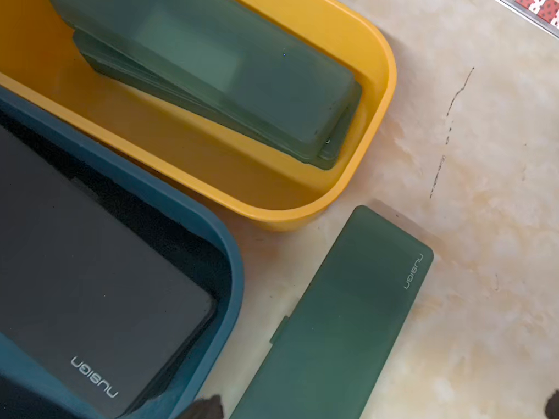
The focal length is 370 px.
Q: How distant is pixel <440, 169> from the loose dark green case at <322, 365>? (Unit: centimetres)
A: 18.2
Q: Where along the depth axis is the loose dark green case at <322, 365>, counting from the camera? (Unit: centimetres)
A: 23.8
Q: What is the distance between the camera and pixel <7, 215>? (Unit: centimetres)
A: 24.0
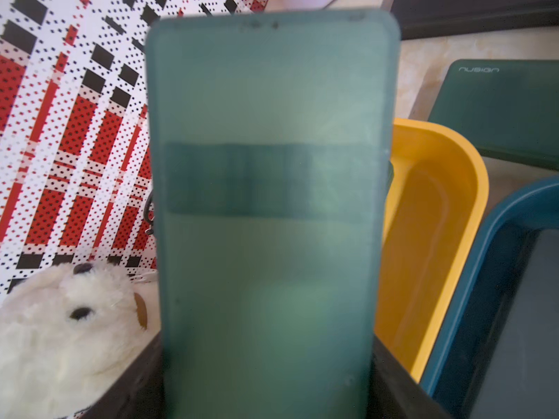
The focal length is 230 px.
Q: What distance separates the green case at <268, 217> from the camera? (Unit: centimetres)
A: 7.1
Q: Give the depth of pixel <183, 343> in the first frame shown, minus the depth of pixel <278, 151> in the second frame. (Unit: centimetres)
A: 15.0
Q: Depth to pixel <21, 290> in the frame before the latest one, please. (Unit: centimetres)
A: 22.7
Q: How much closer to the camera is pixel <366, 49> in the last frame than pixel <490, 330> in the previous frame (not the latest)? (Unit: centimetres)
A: 19.5
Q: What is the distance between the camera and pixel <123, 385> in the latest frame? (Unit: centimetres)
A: 6.4
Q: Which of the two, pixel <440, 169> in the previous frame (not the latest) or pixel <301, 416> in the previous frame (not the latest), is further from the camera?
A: pixel <440, 169> in the previous frame (not the latest)
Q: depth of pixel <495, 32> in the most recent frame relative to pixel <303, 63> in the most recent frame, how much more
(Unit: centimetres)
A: 16.9
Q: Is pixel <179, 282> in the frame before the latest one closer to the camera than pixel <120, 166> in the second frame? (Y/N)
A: Y
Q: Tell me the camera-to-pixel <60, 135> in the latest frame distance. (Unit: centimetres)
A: 26.5
